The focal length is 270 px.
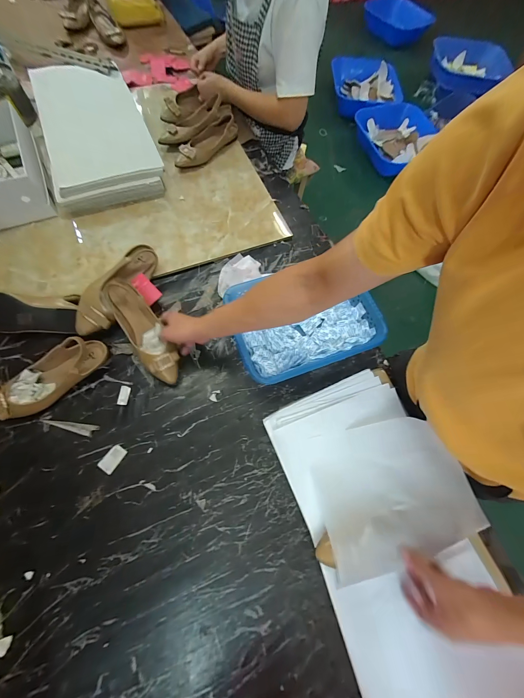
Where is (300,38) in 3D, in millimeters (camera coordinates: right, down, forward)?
(100, -824, 656)

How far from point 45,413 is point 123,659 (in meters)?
0.455

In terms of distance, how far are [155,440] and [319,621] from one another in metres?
0.440

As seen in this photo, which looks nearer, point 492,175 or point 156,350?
point 492,175

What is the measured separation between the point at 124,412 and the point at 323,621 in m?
0.538

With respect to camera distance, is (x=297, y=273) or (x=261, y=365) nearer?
(x=297, y=273)

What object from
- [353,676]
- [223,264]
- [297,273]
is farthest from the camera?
[223,264]

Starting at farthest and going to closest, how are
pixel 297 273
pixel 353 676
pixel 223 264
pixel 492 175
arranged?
pixel 223 264, pixel 353 676, pixel 297 273, pixel 492 175

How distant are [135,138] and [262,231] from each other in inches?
29.79

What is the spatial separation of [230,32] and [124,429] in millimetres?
1138

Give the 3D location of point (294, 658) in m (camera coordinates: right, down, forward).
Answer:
(0.052, 0.522, 0.507)

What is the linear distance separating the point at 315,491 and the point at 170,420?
328mm

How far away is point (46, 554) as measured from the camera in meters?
0.510

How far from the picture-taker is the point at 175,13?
1634 mm

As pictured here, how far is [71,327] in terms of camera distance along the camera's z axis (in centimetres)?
59.9

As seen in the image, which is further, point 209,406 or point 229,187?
point 229,187

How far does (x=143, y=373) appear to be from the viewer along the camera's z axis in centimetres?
62.3

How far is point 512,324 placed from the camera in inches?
8.61

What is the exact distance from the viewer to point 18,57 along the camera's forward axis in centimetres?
92.9

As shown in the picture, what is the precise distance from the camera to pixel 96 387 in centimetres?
60.3

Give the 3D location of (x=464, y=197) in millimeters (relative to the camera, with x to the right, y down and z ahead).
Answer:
(142, -109, 189)

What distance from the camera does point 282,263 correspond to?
2.440 ft

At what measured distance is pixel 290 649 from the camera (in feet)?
1.671
